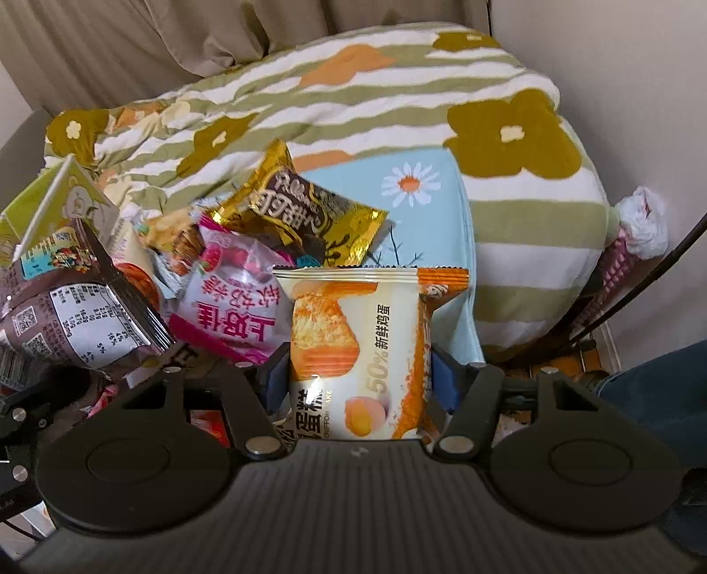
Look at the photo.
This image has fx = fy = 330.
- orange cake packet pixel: (x=354, y=340)
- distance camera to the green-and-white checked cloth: Green-and-white checked cloth not found
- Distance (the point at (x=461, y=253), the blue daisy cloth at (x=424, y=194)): 82 millimeters
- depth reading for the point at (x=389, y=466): 53 millimeters
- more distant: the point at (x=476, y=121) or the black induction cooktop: Not in frame
